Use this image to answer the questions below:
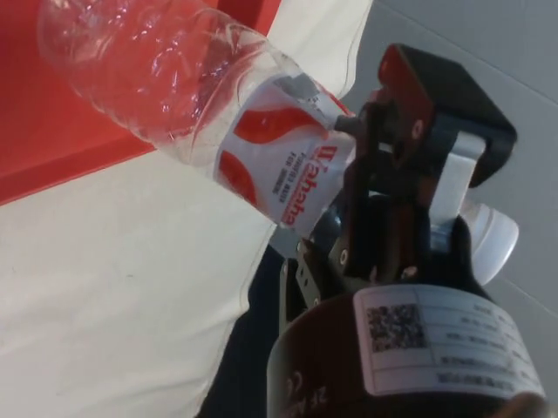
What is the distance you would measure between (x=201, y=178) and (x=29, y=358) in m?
0.225

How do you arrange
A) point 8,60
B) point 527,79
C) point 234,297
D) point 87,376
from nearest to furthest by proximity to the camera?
point 8,60, point 87,376, point 234,297, point 527,79

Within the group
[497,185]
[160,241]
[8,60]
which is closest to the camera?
[8,60]

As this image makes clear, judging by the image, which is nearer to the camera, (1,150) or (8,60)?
(8,60)

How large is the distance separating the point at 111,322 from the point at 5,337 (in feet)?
0.441

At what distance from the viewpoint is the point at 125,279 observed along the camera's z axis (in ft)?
1.725

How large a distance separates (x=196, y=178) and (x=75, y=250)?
0.134 m

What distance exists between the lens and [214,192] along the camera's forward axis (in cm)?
56.0

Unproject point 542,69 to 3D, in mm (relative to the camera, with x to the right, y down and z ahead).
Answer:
(498, -284, 1016)

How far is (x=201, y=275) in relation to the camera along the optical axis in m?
0.669

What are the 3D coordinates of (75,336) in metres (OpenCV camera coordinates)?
(-0.199, 0.115, 0.518)

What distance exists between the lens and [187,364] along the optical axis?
0.844 meters

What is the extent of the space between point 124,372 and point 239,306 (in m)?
0.232

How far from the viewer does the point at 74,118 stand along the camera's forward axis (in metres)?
0.342

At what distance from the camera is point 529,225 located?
3.761ft

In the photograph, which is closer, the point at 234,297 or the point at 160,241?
the point at 160,241

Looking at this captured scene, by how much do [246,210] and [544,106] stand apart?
716mm

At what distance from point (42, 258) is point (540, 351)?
1179 millimetres

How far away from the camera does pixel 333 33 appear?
0.546 meters

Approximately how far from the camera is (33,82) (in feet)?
0.990

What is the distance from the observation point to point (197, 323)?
768mm

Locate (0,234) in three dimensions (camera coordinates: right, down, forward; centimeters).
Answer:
(-18.7, 1.1, 35.8)

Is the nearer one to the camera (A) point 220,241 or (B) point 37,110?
(B) point 37,110
